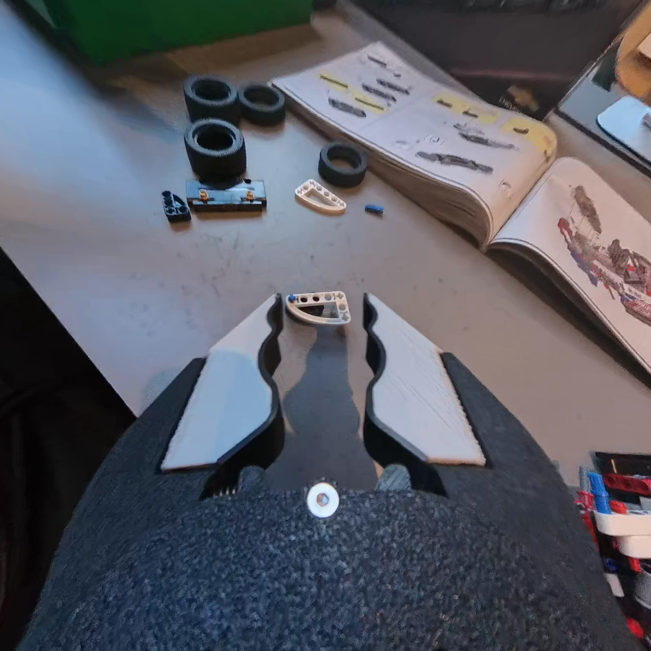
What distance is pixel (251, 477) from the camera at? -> Roughly 0.058 m.
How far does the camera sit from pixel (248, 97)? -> It's about 0.253 m away.
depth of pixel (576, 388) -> About 0.200 m from the camera.
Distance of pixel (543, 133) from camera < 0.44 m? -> yes
